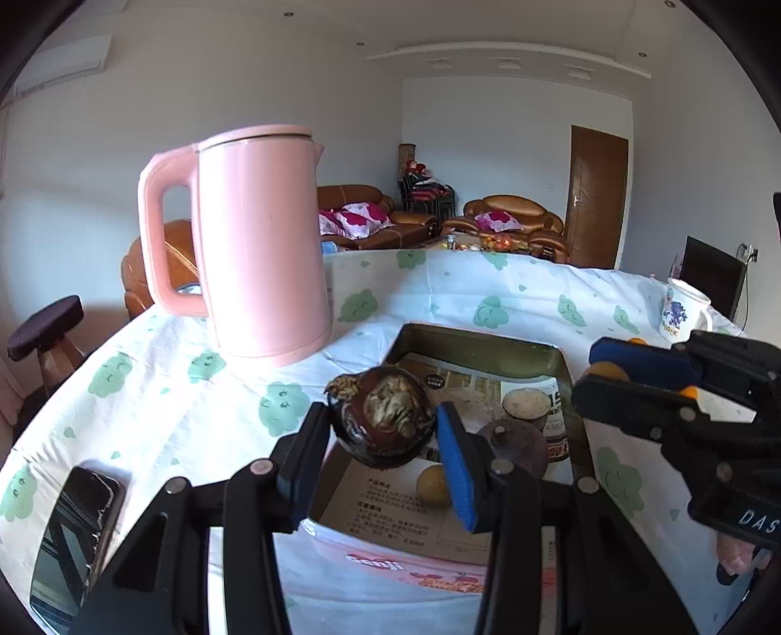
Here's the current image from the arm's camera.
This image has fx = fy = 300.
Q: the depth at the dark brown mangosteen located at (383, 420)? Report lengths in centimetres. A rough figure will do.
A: Maybe 10 centimetres.
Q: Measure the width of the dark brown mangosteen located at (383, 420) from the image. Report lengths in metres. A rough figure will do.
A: Probably around 0.04 metres.
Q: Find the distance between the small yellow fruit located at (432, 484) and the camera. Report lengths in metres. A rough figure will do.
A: It's about 0.15 metres away.
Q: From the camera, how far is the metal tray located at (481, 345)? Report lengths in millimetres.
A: Depth: 259 millimetres.
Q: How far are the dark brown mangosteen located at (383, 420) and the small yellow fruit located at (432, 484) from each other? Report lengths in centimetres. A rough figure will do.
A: Roughly 8 centimetres in a straight line.
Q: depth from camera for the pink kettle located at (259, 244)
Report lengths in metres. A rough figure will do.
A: 0.23 metres or so.
